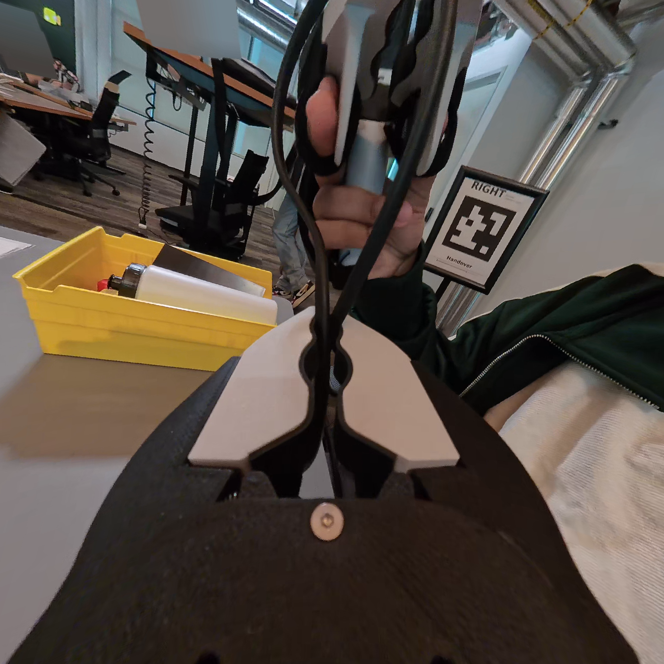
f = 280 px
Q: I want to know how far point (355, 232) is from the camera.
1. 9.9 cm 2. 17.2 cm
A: 2
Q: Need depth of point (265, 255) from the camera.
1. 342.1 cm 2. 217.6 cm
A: 1
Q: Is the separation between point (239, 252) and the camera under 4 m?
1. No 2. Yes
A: 2
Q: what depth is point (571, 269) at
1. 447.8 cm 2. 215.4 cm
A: 2
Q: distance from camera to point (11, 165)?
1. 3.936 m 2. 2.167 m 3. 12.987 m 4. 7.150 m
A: 2
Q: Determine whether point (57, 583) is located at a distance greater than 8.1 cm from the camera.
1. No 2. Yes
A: 2
